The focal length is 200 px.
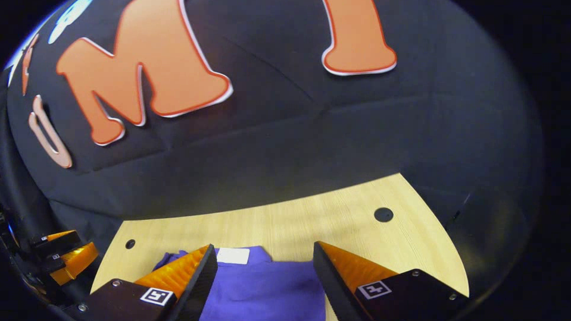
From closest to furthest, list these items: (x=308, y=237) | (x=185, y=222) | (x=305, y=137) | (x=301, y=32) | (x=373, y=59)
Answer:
(x=301, y=32) → (x=373, y=59) → (x=305, y=137) → (x=308, y=237) → (x=185, y=222)

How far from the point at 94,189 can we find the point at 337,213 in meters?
0.79

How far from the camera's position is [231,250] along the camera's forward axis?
426 millimetres

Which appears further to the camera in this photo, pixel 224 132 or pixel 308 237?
pixel 308 237

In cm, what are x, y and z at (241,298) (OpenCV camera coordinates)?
(-8.1, 33.5, 30.4)

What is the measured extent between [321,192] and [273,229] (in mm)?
192

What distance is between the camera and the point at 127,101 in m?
0.25

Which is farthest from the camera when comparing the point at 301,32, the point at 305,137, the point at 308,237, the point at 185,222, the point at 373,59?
the point at 185,222

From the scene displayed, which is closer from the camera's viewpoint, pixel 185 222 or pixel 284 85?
pixel 284 85

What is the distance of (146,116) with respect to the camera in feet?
0.95

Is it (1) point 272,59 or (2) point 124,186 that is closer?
(1) point 272,59

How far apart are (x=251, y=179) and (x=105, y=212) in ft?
2.13

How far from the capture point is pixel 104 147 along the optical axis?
0.31 m

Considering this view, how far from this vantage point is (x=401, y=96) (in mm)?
354

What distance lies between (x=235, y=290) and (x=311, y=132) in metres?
0.43

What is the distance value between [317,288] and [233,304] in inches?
7.20

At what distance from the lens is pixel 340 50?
0.892ft

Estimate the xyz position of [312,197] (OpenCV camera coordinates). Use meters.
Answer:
(0.086, 0.130, 0.587)

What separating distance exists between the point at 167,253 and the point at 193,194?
235 mm

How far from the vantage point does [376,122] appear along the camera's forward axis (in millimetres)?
401

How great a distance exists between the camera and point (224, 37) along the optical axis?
0.23 m

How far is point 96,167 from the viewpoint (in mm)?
339

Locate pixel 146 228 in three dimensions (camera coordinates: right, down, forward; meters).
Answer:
(-0.508, 0.289, 0.536)
